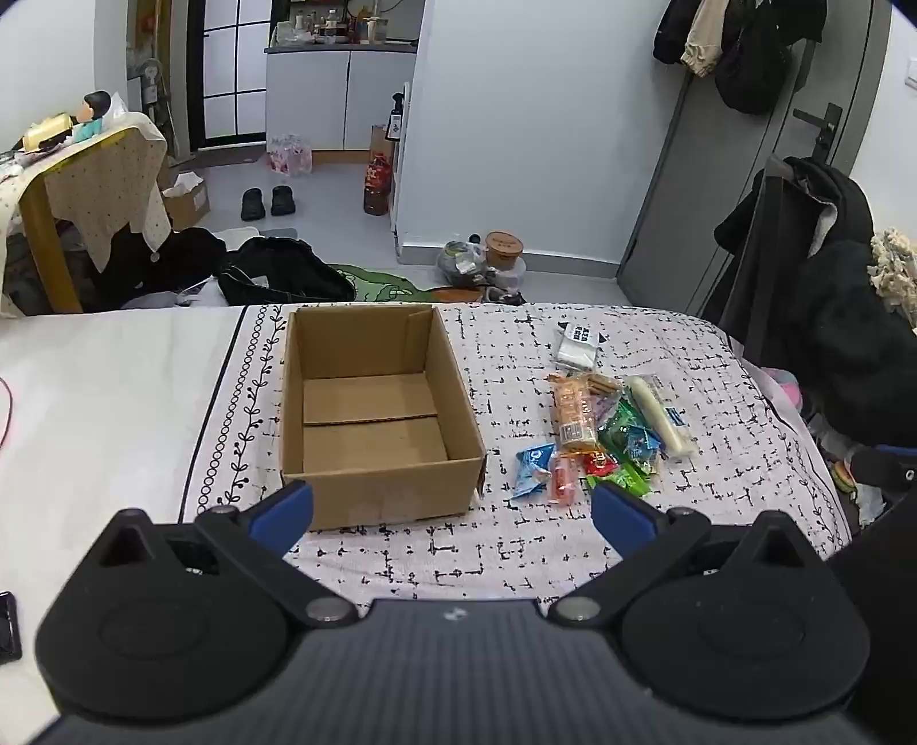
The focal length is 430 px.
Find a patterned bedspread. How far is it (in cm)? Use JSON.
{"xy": [752, 464], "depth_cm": 43.2}
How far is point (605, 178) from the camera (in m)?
1.413
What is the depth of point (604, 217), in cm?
153.7
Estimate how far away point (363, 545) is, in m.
0.351
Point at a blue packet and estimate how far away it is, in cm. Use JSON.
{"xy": [533, 474], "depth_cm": 40.5}
